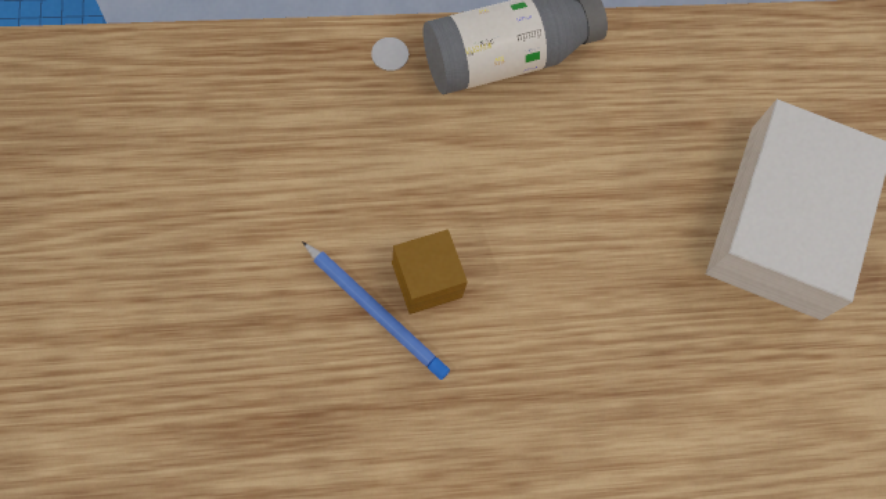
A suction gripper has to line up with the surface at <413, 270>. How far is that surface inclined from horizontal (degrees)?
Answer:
0
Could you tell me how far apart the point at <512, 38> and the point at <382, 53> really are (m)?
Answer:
0.091
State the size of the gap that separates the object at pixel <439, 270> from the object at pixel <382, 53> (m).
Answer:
0.126
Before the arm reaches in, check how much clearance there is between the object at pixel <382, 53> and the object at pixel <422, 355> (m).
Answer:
0.130
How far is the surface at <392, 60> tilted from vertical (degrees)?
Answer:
89
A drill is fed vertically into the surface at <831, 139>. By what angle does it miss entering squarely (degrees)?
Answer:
0
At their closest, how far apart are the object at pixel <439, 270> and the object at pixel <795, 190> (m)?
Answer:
0.154
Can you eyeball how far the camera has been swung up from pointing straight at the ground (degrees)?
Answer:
19
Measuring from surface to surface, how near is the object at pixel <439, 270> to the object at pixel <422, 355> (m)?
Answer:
0.009
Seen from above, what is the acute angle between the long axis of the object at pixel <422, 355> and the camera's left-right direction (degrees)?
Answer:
43
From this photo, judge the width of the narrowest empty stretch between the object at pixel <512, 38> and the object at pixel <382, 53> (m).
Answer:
0.012
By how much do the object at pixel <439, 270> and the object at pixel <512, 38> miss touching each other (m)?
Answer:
0.096
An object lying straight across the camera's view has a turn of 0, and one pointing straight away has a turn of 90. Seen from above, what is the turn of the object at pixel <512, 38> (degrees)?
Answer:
18
